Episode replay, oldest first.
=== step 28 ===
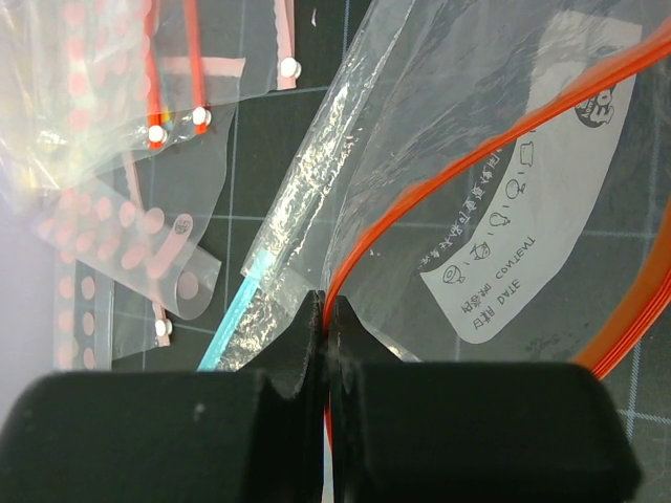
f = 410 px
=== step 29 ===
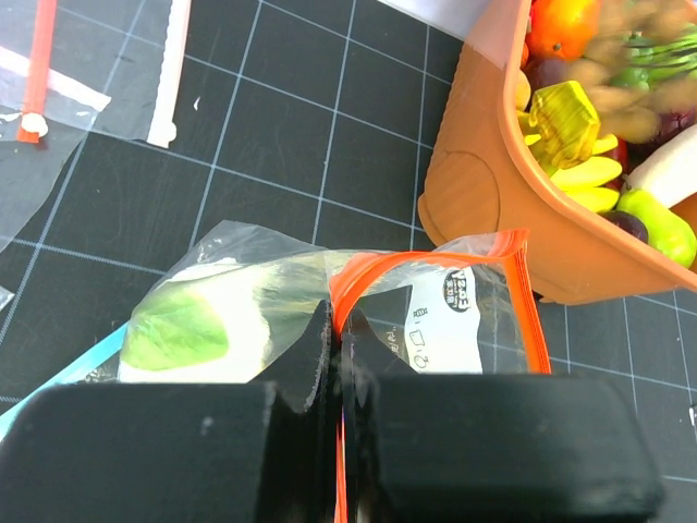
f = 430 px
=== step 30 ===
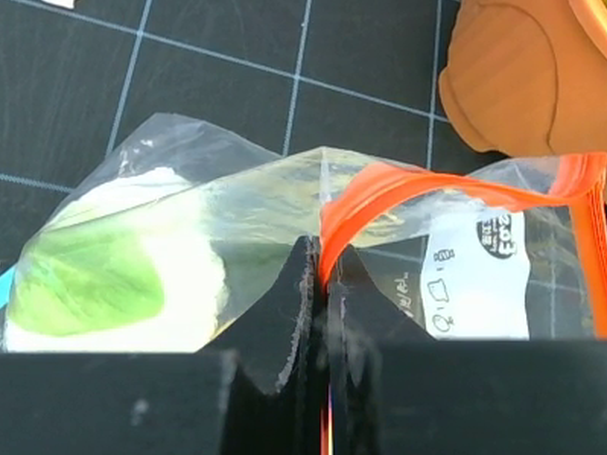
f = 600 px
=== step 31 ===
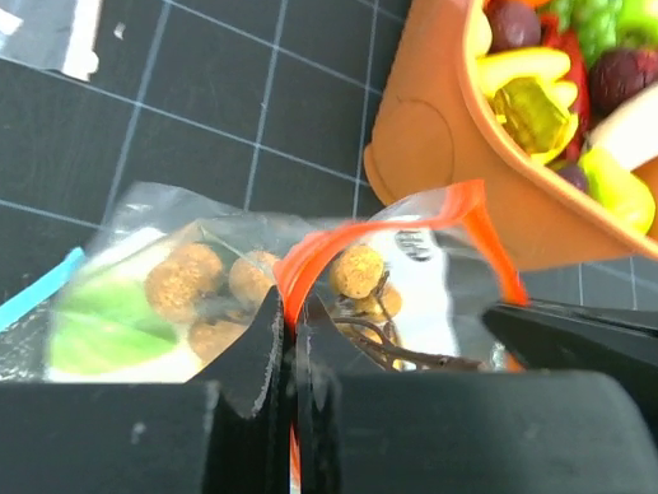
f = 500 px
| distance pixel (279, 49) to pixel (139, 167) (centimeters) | 18.7 |
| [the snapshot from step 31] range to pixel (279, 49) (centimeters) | 47.3 |
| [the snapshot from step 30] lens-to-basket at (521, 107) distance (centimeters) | 35.3 |
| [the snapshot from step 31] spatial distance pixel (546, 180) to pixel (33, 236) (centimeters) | 35.4 |
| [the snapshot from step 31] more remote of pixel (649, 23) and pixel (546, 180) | pixel (649, 23) |
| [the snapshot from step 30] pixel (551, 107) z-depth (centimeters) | 33.5 |
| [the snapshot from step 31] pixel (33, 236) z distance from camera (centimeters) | 33.2 |
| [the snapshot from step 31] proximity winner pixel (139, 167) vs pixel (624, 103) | pixel (139, 167) |
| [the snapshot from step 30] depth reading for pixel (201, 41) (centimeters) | 38.3 |
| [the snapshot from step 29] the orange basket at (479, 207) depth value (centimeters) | 36.6 |
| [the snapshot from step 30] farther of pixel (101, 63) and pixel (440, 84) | pixel (440, 84) |
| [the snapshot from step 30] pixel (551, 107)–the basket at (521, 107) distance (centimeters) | 2.2 |
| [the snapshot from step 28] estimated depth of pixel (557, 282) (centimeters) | 26.3 |
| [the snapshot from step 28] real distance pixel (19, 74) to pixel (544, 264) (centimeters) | 55.1 |
